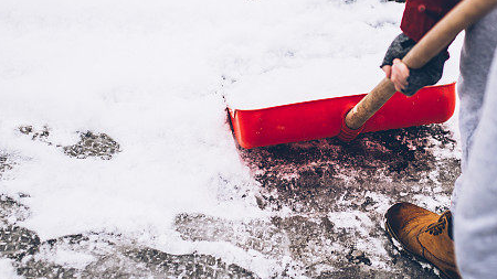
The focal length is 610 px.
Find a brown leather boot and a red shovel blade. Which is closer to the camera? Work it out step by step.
Brown leather boot: pixel (424, 236), depth ≈ 133.3 cm
Red shovel blade: pixel (332, 116), depth ≈ 148.3 cm
Comparison: 133.3 < 148.3
Closer: brown leather boot
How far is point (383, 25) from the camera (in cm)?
196.4
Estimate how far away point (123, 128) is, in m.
1.567
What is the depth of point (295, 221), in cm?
144.2
